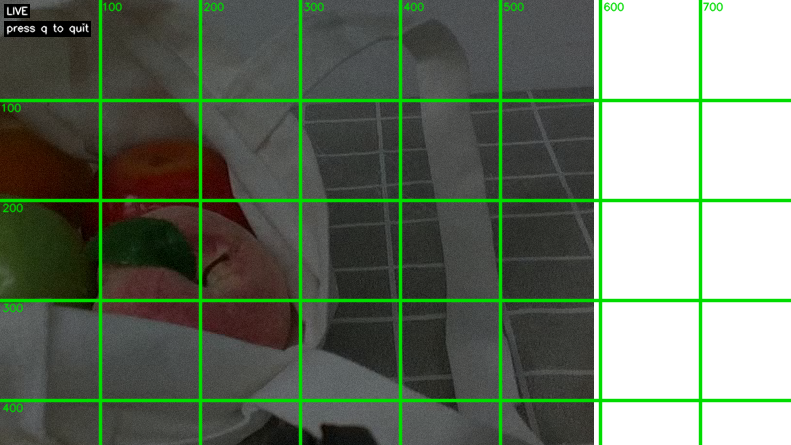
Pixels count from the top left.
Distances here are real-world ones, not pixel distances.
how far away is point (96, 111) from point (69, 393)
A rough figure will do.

approx. 131 mm

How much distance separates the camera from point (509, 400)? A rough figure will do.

approx. 310 mm

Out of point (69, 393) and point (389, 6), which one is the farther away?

point (389, 6)

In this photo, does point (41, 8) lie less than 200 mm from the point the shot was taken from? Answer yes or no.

no

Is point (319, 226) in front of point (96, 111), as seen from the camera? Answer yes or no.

yes

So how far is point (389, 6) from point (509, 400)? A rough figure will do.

approx. 273 mm

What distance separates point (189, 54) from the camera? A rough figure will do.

approx. 303 mm

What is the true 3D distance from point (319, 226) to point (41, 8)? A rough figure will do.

approx. 115 mm

